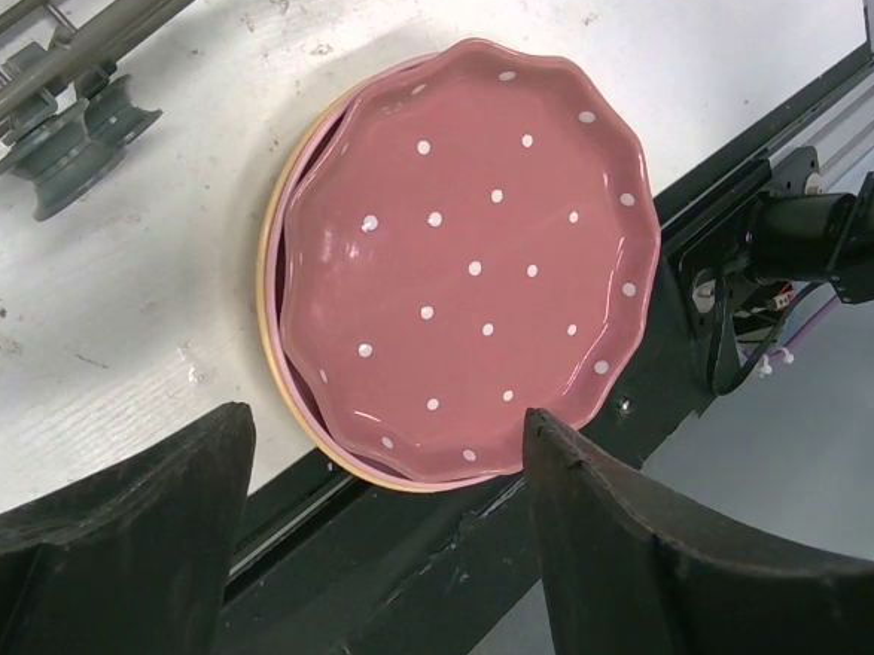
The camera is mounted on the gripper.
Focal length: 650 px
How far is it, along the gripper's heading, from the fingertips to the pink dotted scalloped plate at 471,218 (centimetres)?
14.8 centimetres
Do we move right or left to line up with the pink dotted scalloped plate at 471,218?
Right
